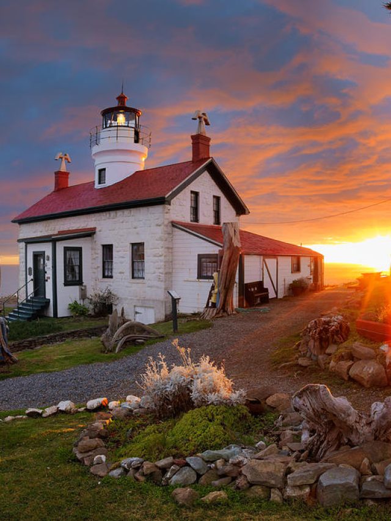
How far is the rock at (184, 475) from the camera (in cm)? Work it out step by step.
Edge pixels: (169, 481), (196, 481)
Physical span ≈ 30.1 cm
Span in the image = 196 - 169 = 27 px
Focal length ≈ 440 px
Distance from the camera = focal length * physical span / span in the image = 440 * 30.1 / 27 = 490.5 cm
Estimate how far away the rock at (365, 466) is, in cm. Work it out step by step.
Edge pixels: (365, 457), (365, 475)
Physical span ≈ 18.8 cm
Span in the image = 475 - 457 = 18 px
Distance from the camera = focal length * physical span / span in the image = 440 * 18.8 / 18 = 459.6 cm
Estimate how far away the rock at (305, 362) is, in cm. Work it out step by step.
Edge pixels: (297, 361), (313, 363)
Physical span ≈ 33.8 cm
Span in the image = sqrt((313 - 297)^2 + (363 - 361)^2) = 16 px
Distance from the camera = focal length * physical span / span in the image = 440 * 33.8 / 16 = 929.5 cm
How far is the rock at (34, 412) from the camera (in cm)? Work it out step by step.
Edge pixels: (25, 412), (43, 413)
Physical span ≈ 31.7 cm
Span in the image = sqrt((43 - 25)^2 + (413 - 412)^2) = 18 px
Distance from the camera = focal length * physical span / span in the image = 440 * 31.7 / 18 = 774.9 cm
